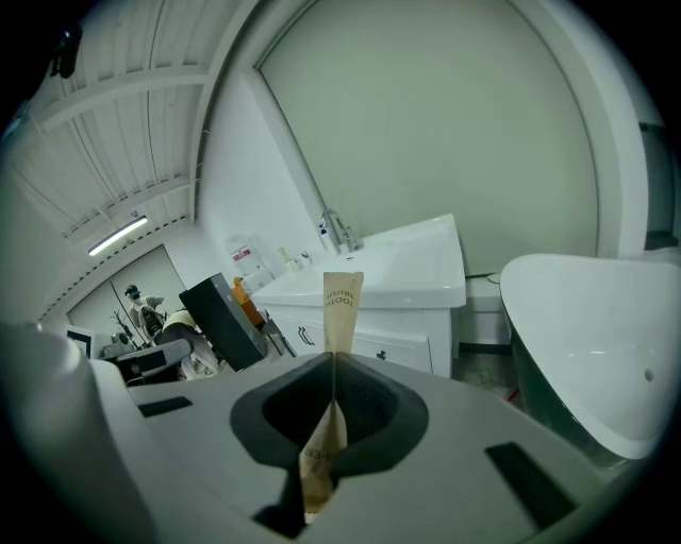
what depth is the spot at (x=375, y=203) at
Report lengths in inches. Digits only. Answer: 35.1
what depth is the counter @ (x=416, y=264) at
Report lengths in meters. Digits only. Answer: 0.432
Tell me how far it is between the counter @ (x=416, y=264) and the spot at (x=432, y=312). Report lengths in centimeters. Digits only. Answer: 16.6
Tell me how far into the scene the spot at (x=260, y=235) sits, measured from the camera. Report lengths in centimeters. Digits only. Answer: 151.3
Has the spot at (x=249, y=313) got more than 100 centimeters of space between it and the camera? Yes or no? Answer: Yes.
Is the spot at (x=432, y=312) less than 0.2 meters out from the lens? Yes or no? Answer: No.
